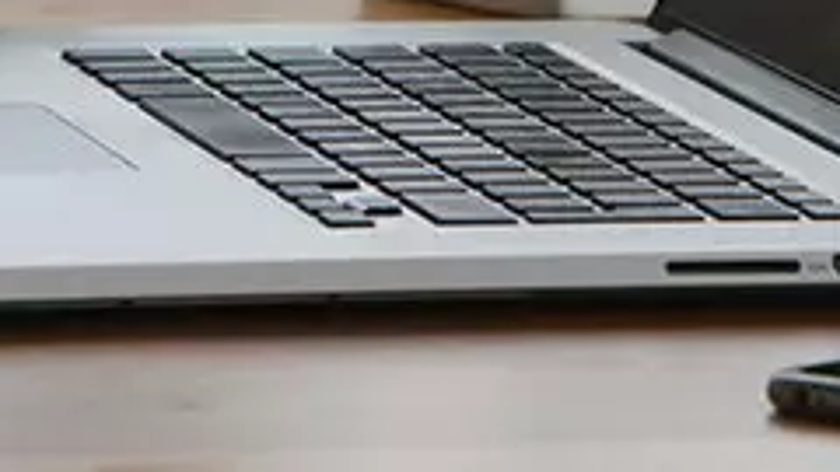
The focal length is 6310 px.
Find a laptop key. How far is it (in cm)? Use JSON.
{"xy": [222, 127], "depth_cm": 114.3}
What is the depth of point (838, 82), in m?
1.19
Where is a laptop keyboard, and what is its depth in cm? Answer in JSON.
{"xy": [453, 134], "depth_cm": 113.6}
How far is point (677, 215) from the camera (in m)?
1.08
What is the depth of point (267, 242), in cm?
104.8
